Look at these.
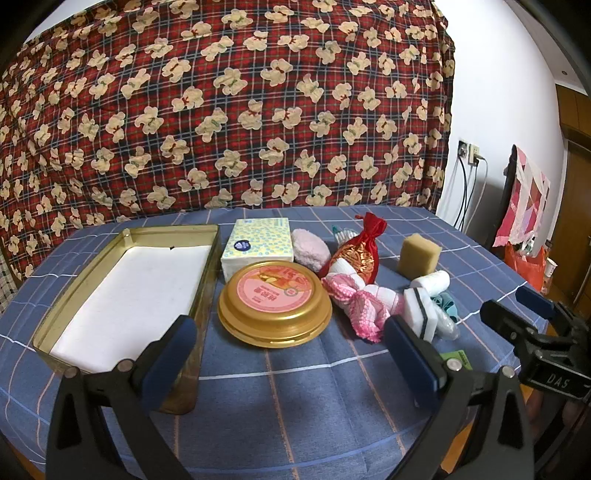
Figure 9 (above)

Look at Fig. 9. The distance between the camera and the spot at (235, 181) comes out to 20.9 inches.
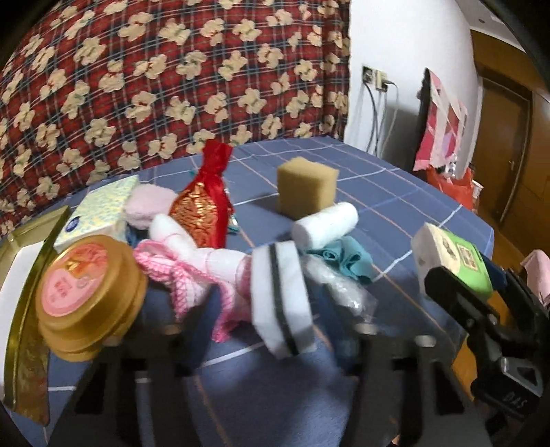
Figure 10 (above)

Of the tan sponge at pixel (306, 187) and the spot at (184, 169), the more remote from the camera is the spot at (184, 169).
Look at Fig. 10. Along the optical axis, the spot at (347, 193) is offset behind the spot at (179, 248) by 6.7 inches.
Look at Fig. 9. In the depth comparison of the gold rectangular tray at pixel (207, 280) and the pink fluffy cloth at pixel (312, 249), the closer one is the gold rectangular tray.
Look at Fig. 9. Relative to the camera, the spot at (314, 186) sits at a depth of 23.7 inches.
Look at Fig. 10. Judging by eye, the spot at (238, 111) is 18.4 inches from the camera.
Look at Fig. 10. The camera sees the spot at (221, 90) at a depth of 16.2 inches.
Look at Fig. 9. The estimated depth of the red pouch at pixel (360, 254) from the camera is 11.0 inches.
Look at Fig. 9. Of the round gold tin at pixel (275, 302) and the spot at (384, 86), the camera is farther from the spot at (384, 86).
